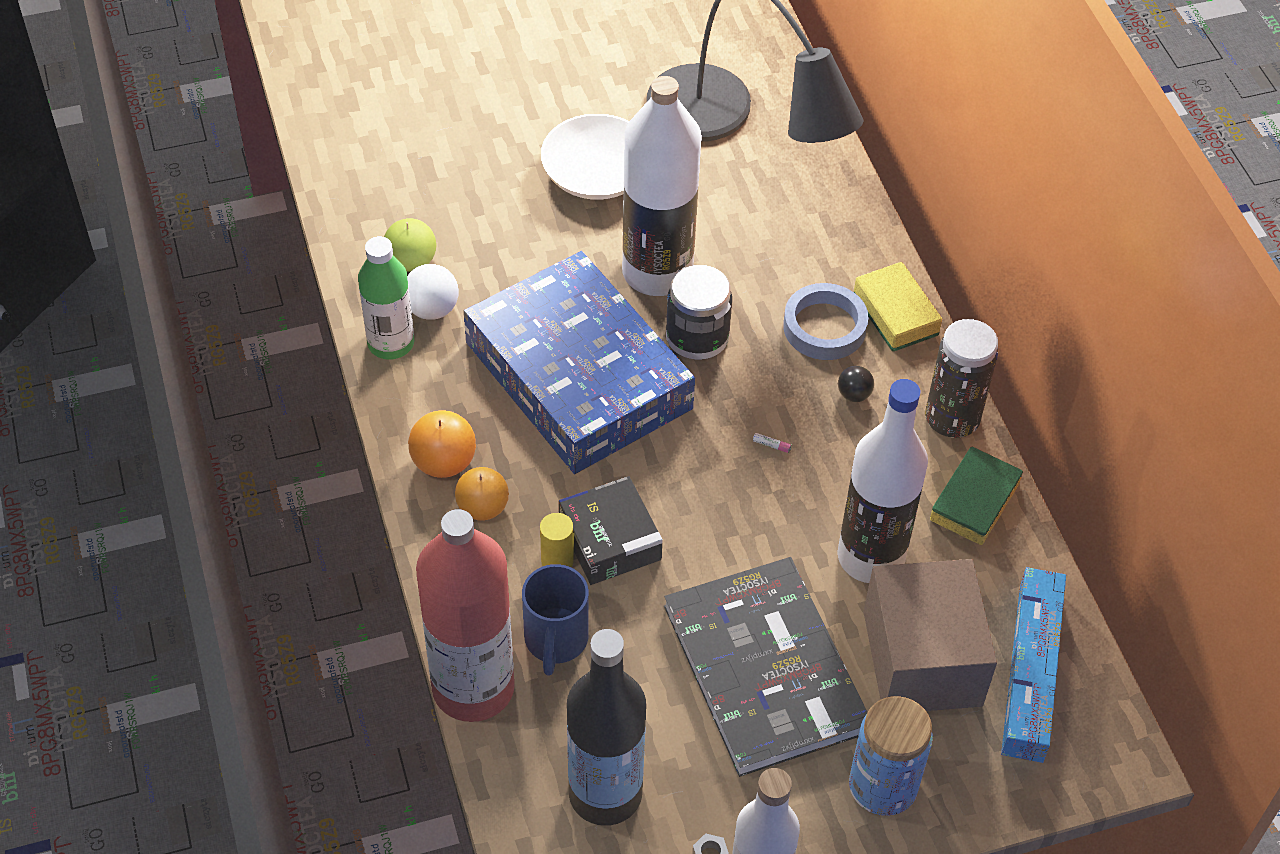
Let me know the depth of the box at (1034, 665).
2.12 m
What's the distance from my viewpoint to pixel (315, 492)?
3.41 m
distance from camera to the cylinder at (556, 540)?
2.17 m
how far is it the box at (1034, 665) to the cylinder at (556, 540)
0.52 m
Estimate the distance between the camera and the bottle at (660, 190).
2.31 m
